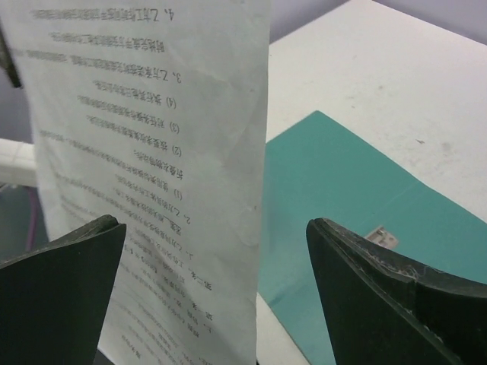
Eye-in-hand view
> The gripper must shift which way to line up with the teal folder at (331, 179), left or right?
Right.
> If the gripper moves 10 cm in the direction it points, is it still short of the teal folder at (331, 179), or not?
Yes.
